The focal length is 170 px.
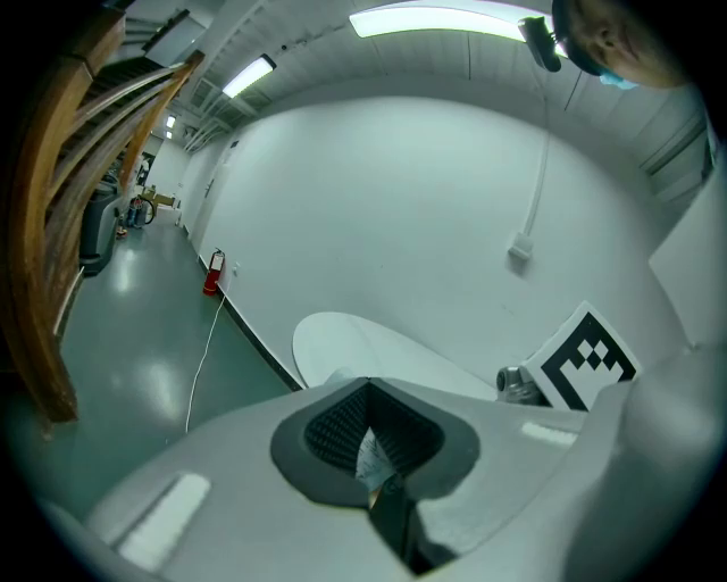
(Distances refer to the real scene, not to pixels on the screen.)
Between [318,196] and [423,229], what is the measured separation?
67.6 cm

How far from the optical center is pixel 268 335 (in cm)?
107.9

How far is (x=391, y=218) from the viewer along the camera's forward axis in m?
0.78

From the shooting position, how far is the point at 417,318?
0.72 metres

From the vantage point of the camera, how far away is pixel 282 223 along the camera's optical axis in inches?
42.31

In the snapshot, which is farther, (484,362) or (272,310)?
(272,310)

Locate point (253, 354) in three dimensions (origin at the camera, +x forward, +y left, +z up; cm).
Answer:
(106.6, 79.4, -43.7)

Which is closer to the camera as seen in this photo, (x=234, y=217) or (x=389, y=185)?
(x=389, y=185)

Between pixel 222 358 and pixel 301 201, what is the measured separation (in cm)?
114.5

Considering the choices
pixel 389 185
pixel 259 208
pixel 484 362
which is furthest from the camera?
pixel 259 208

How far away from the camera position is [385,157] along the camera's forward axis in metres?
0.80

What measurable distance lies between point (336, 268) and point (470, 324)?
684 mm

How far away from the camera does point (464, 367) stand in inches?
24.97

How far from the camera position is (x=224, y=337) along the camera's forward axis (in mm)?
1036

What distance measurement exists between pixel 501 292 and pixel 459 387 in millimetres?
419

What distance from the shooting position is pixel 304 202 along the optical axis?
39.43 inches

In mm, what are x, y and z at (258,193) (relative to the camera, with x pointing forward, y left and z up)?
(1236, 930, 869)

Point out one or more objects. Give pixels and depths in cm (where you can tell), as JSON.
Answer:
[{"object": "red fire extinguisher", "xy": [214, 272], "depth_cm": 130.7}, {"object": "small white printed scrap", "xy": [370, 456]}]
